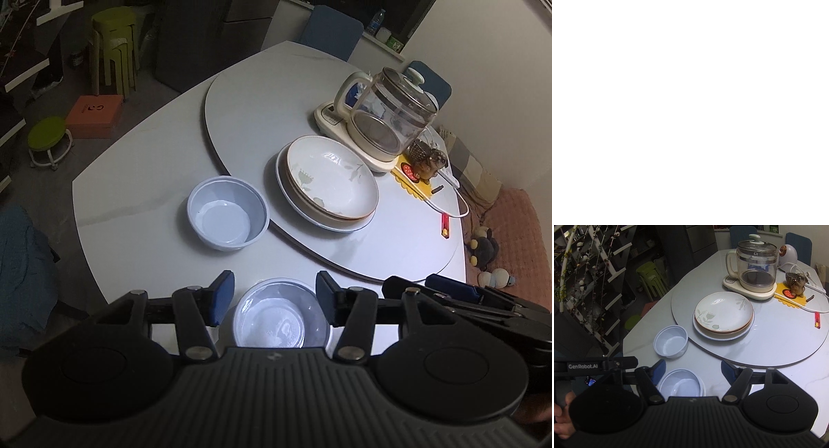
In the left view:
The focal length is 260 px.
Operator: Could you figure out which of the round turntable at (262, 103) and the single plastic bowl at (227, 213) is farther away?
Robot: It would be the round turntable.
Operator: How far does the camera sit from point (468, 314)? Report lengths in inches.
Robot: Maybe 4.4in.
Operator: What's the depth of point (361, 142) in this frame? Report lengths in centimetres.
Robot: 54.0cm or so.
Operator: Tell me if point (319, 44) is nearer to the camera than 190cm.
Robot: Yep
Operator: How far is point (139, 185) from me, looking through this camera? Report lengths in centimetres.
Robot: Its depth is about 38.6cm.
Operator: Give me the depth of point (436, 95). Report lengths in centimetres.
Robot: 139.6cm.
